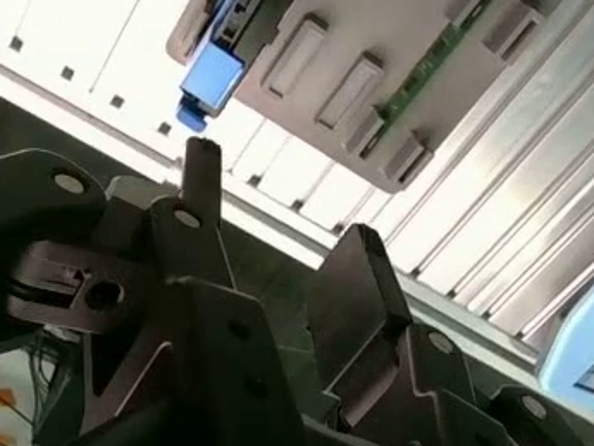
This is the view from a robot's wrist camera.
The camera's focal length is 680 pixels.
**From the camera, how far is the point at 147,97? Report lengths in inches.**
roughly 19.6 in

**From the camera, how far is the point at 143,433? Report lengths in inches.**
roughly 3.0 in

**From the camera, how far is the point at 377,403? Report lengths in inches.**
roughly 4.8 in

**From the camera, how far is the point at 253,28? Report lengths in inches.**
roughly 12.8 in

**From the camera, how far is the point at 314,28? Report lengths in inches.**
roughly 18.2 in

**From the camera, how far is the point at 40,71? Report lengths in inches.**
roughly 19.0 in

